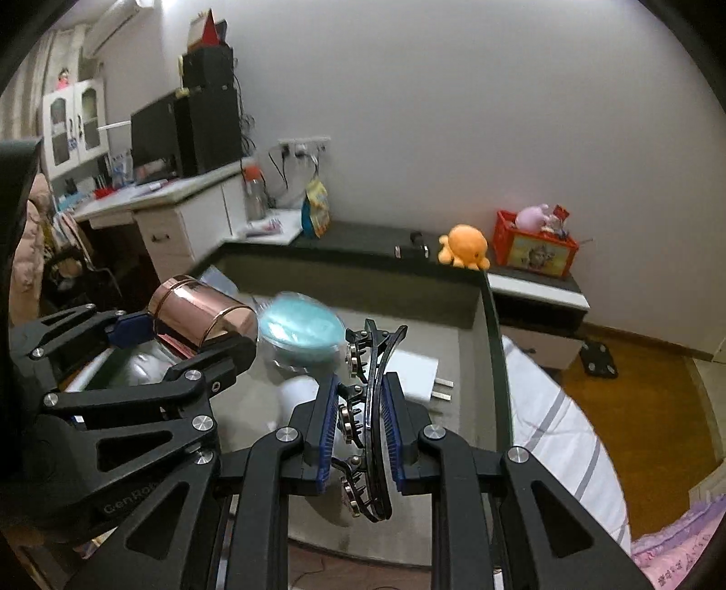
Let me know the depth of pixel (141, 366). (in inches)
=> Roughly 6.2 inches
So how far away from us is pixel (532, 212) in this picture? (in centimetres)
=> Roughly 85.9 centimetres
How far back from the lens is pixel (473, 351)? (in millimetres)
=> Roughly 221 millimetres
